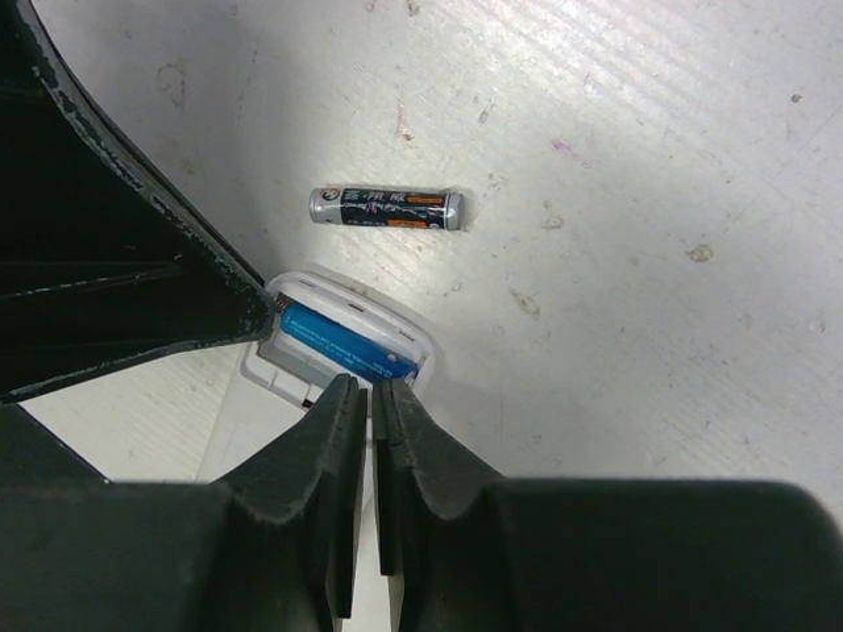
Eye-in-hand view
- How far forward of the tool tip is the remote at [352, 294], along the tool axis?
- That'd be 32 millimetres.
